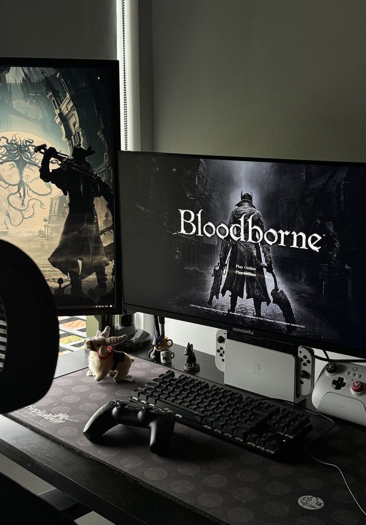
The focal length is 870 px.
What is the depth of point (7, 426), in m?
1.507
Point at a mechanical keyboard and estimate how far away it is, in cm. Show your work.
Location: (227, 412)
Endpoints: (139, 387), (303, 436)
Size in the image = sqrt((303 - 139)^2 + (436 - 387)^2) = 171 px
Actual size ≈ 29.4 cm
Distance from the camera = focal length * actual size / size in the image = 870 * 29.4 / 171 = 149.6 cm
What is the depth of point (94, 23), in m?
2.056
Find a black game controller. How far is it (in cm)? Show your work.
Location: (133, 419)
Endpoints: (90, 418), (173, 427)
Size in the image = sqrt((173 - 90)^2 + (427 - 418)^2) = 83 px
Actual size ≈ 14.0 cm
Distance from the camera = focal length * actual size / size in the image = 870 * 14.0 / 83 = 146.7 cm
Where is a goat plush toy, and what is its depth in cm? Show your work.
Location: (107, 356)
Endpoints: (96, 330), (121, 380)
Size in the image = sqrt((121 - 96)^2 + (380 - 330)^2) = 56 px
Actual size ≈ 10.8 cm
Distance from the camera = focal length * actual size / size in the image = 870 * 10.8 / 56 = 167.8 cm
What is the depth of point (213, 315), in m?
1.642
